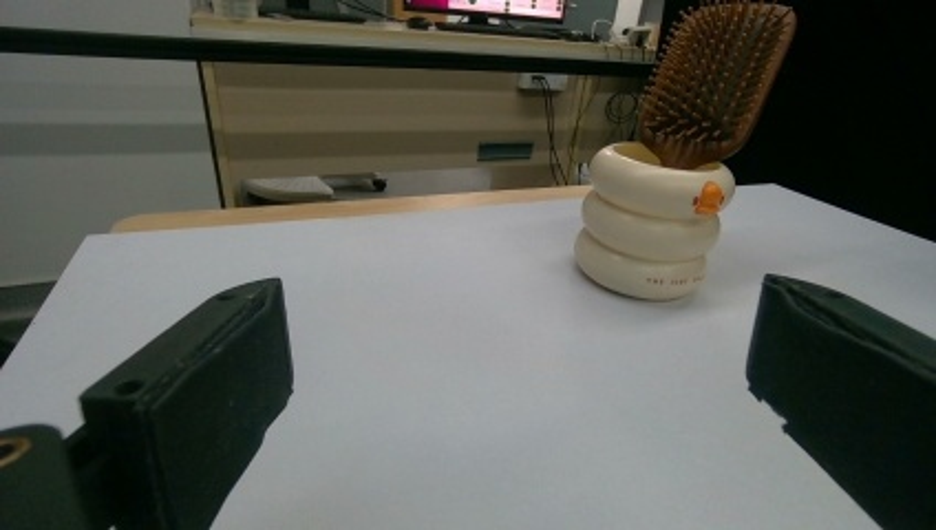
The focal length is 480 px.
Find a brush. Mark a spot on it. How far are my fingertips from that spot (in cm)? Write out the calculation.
Where the fingertips would meet: pixel (509, 296), depth: about 11.4 cm
Brush: pixel (722, 51), depth: about 34.2 cm
Forward = object depth - fingertip depth = 34.2 - 11.4 = 22.8 cm
Right of the fingertips: about 17.3 cm
Down from the fingertips: about -16.1 cm
Straight-line distance = sqrt(forward^2 + right^2 + down^2) = sqrt(22.8^2 + 17.3^2 + (-16.1)^2) = 32.8 cm
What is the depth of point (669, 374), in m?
0.28
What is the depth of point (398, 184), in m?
2.23
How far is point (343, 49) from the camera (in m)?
1.04
